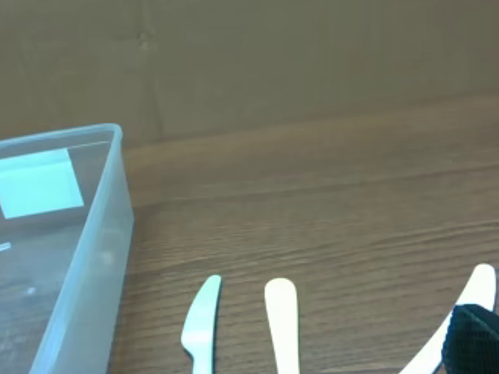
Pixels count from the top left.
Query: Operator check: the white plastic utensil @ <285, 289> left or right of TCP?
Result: right
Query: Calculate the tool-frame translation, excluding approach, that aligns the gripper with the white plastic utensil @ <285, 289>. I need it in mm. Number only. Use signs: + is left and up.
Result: (-58, -171)
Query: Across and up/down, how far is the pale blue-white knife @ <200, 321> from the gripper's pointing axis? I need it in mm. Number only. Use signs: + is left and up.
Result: (+4, -183)
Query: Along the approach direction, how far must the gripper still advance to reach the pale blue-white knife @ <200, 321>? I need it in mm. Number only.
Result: 196
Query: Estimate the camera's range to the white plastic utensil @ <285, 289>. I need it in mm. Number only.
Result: 363
